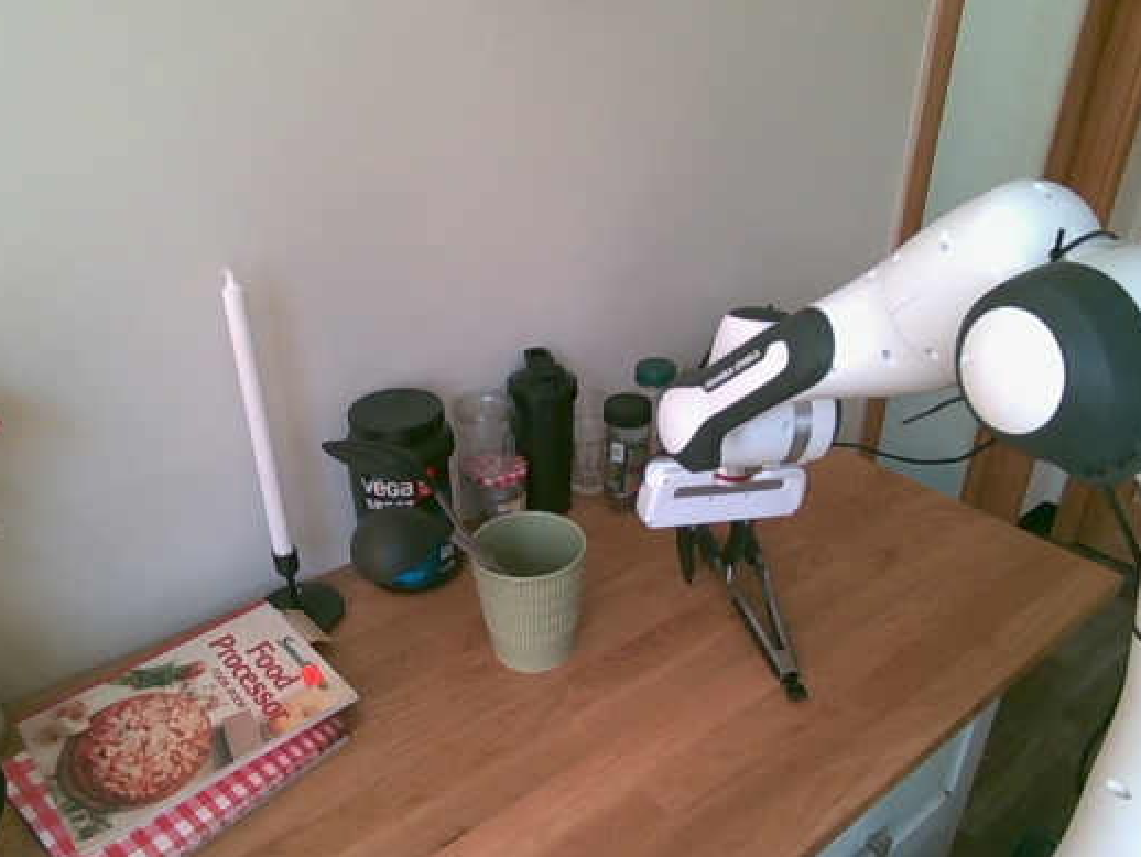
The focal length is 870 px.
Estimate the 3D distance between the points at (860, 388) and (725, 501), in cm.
35.3
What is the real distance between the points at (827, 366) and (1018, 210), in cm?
17.0
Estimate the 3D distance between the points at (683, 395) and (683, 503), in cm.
20.7
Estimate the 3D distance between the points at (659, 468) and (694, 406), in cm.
18.4
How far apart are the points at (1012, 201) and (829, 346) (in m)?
0.16
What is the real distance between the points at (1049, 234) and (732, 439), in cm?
32.9
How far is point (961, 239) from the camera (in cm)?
54.7
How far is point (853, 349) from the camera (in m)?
0.64
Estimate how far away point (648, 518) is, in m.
0.99
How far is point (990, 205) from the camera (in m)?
0.54
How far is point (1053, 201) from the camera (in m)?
0.52
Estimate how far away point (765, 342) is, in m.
0.70
